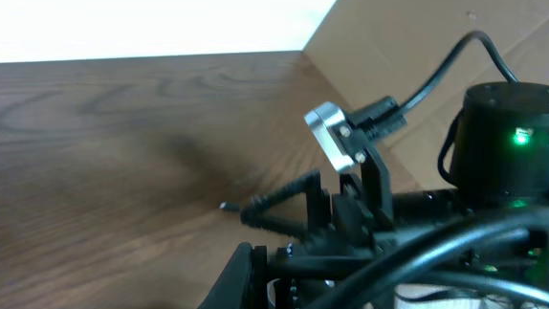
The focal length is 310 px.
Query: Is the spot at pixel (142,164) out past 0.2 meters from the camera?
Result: yes
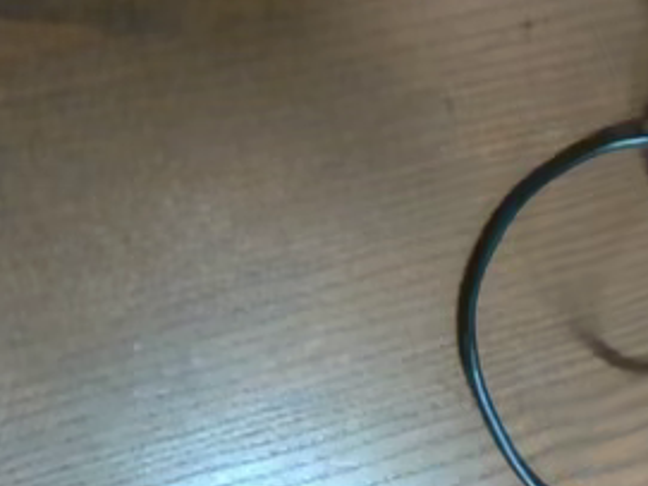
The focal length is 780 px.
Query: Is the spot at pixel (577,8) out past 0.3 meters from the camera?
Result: no
